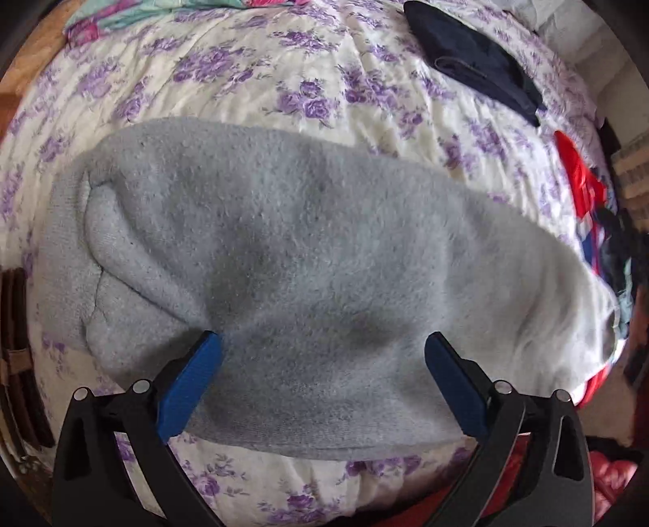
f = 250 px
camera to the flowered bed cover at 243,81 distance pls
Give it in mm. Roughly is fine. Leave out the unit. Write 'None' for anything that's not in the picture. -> 147
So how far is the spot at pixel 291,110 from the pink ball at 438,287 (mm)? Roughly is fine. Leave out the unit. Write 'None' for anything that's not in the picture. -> None
